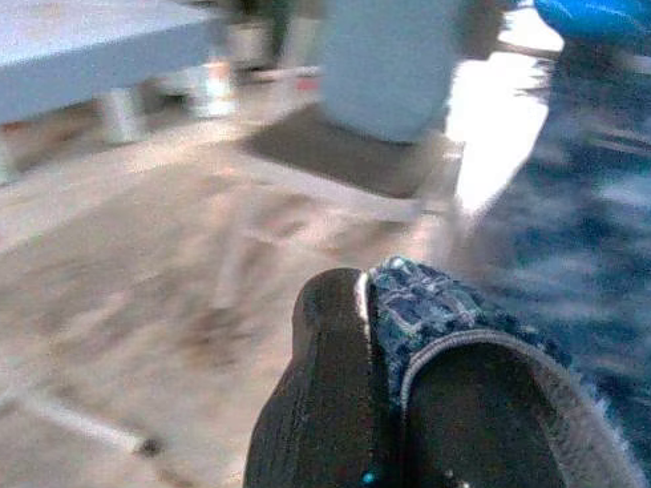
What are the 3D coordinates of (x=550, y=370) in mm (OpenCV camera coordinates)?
(31, 17, 72)

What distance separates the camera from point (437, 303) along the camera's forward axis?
7.7 cm

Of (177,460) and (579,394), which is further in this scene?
(177,460)

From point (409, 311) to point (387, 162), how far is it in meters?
0.930

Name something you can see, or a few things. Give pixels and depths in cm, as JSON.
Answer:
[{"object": "plaid cloth", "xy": [423, 310], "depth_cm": 7.5}]

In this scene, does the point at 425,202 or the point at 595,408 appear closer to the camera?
the point at 595,408

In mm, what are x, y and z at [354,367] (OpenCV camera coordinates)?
(3, 15, 64)

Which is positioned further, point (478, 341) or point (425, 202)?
point (425, 202)

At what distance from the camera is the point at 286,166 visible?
0.953 meters

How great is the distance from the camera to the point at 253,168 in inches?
38.62

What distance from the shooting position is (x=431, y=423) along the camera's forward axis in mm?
60

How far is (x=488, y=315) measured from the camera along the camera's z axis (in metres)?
0.074

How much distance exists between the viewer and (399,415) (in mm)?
62

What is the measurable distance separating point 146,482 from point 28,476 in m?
0.192

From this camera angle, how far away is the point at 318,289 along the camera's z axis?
0.272 feet

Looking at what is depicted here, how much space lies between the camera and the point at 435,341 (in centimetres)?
6.9

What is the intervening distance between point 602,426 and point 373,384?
0.036 metres
